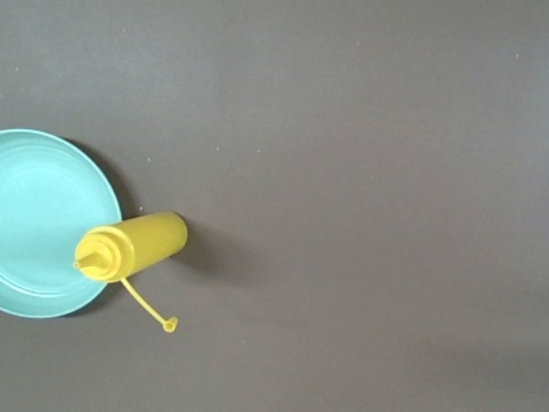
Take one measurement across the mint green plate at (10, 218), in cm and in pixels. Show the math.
Real size: about 20.0 cm
Edge pixels: (3, 311), (46, 132)
Apparent size = sqrt((46 - 3)^2 + (311 - 132)^2) = 184 px
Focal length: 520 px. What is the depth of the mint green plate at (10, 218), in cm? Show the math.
Distance from the camera = focal length * real size / apparent size = 520 * 20.0 / 184 = 56.5 cm
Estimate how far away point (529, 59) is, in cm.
51.2
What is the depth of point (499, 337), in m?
0.559
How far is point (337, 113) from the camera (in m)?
0.528
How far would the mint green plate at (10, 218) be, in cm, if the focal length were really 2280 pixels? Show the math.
Distance from the camera = focal length * real size / apparent size = 2280 * 20.0 / 184 = 247.8 cm
